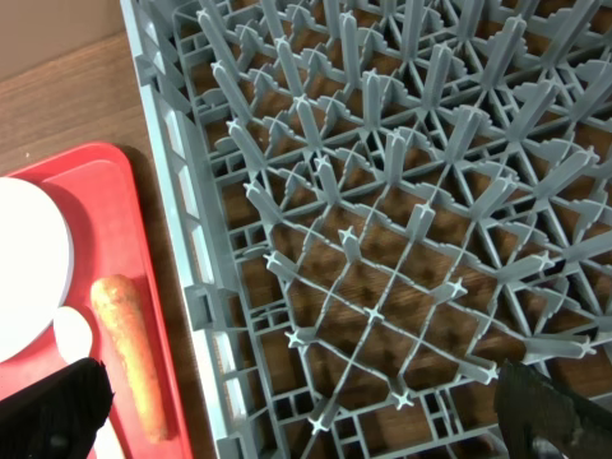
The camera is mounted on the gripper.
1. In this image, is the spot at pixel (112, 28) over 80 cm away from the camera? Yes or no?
No
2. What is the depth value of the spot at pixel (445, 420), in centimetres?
~30.6 cm
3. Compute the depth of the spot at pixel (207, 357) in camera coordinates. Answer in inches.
~10.1 in
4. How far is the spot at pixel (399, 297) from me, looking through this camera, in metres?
~0.336 m
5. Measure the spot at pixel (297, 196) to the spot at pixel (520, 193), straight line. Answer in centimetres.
~18.4 cm
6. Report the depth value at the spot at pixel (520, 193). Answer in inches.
~13.2 in
